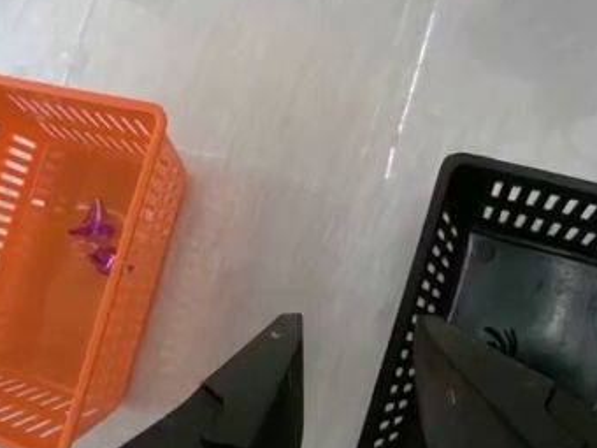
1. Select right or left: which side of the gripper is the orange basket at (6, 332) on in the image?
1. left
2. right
1
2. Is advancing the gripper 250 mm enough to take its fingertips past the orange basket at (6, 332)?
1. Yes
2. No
1
